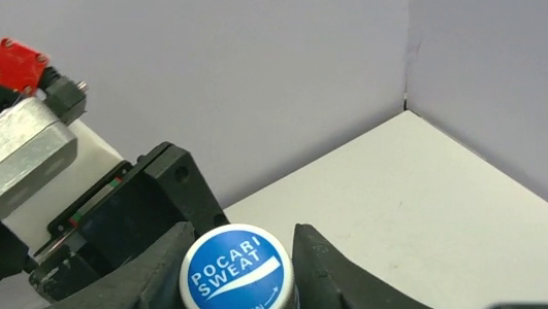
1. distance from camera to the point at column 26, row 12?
54 cm.
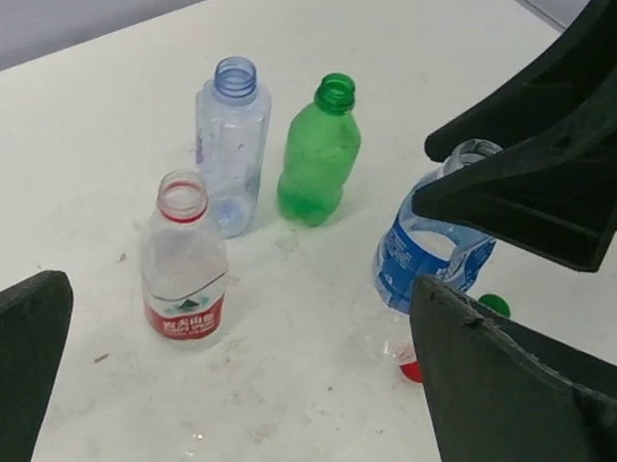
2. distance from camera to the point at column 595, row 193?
23 cm.
